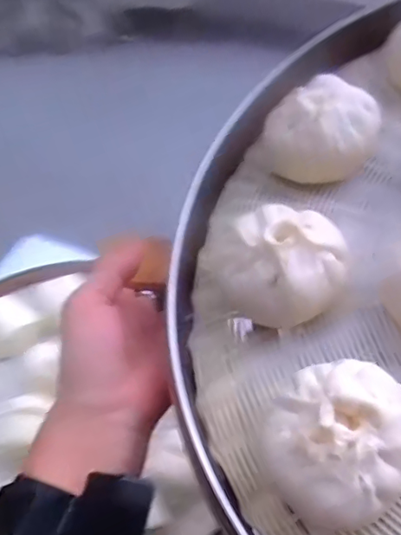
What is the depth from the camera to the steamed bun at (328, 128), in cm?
36.6
